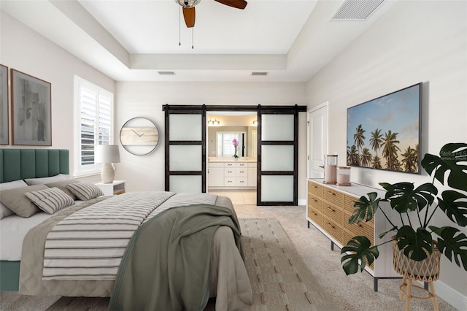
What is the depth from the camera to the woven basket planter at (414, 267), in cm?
168.1
